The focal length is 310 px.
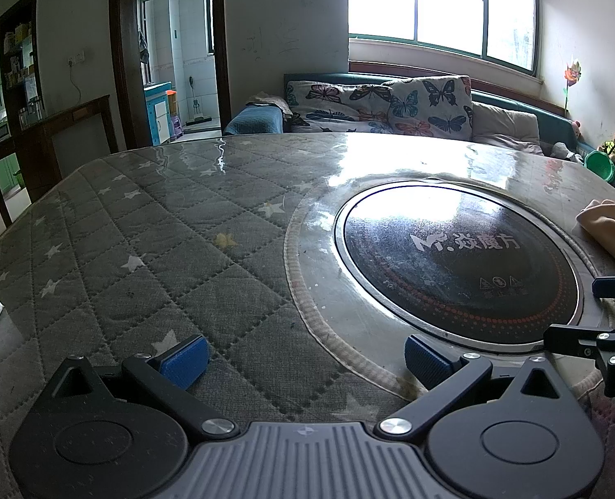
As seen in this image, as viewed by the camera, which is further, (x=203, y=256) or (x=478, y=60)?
(x=478, y=60)

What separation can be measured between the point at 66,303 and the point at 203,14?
4.41 m

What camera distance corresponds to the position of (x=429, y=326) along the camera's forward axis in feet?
0.57

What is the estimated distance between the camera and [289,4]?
1.47 m

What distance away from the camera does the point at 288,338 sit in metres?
0.16

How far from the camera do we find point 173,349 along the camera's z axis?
11.0 centimetres

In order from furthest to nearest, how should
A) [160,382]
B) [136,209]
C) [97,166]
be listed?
1. [97,166]
2. [136,209]
3. [160,382]

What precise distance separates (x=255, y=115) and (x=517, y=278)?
1.29 m

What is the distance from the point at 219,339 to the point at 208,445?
11.3cm

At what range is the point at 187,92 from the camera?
366.5cm

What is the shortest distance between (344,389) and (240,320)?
0.07 m

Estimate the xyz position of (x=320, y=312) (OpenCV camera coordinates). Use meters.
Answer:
(0.008, 0.038, 0.183)

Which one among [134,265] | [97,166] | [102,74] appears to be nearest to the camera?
[134,265]

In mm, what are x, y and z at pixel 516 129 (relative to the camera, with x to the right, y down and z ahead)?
(1395, -827, 1586)

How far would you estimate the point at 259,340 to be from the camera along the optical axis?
16.3 centimetres

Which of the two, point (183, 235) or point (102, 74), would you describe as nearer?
point (183, 235)

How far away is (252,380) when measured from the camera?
0.14m

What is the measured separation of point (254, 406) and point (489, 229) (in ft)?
0.87

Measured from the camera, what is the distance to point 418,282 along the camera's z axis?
20.6cm

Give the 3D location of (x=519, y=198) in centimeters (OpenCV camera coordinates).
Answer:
(27.5, -7.0, 32.5)

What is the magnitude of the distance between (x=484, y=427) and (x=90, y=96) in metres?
2.63

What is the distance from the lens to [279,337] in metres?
0.16

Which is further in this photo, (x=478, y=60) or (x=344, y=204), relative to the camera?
(x=478, y=60)
